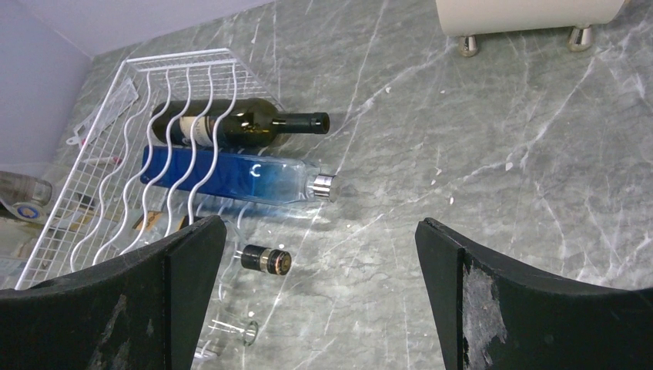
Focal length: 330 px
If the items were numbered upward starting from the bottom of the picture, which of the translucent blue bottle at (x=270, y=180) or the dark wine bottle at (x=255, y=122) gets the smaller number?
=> the translucent blue bottle
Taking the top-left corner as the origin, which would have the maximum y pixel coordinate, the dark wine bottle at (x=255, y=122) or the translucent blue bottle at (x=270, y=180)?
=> the translucent blue bottle
